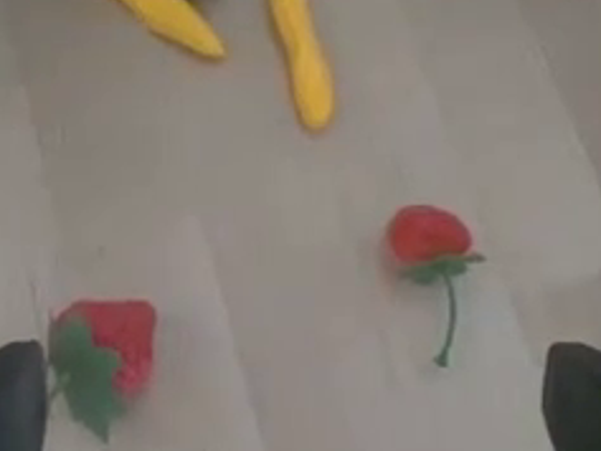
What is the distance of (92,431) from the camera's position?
0.242 metres

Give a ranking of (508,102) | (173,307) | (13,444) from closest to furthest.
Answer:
1. (13,444)
2. (173,307)
3. (508,102)

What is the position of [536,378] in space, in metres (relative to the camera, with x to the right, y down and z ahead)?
(0.076, 0.050, 0.273)

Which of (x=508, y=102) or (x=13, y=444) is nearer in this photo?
(x=13, y=444)

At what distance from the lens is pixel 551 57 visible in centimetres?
31.8

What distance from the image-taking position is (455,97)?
30.6 cm

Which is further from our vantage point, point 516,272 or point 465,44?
point 465,44

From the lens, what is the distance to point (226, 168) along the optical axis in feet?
0.928

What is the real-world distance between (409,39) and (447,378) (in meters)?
0.127

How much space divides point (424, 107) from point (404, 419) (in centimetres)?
11.2

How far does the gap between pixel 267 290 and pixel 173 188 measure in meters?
0.047

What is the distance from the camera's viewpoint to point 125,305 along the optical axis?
244 mm

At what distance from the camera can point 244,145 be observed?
287mm

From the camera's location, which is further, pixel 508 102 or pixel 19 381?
pixel 508 102

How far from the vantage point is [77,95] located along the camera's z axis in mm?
284

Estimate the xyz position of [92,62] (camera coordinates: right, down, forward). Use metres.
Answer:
(-0.075, -0.058, 0.290)

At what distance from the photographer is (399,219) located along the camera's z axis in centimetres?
27.8

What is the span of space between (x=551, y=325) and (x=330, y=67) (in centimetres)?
11.9

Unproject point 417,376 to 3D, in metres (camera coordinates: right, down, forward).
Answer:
(0.037, 0.049, 0.267)

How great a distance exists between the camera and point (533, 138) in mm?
305

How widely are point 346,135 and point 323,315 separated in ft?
0.218

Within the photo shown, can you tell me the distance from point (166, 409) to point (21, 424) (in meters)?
0.162

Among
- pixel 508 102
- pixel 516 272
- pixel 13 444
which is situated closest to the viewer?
pixel 13 444
